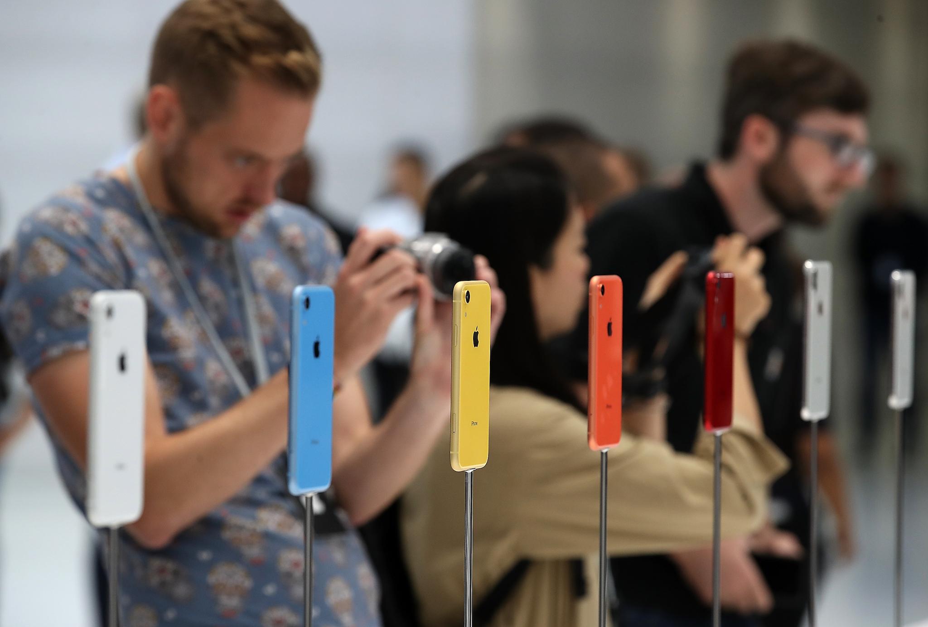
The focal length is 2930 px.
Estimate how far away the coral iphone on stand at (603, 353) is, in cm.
240.4
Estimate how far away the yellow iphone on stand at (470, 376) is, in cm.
231.7
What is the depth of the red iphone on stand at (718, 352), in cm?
255.3
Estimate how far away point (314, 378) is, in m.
2.257
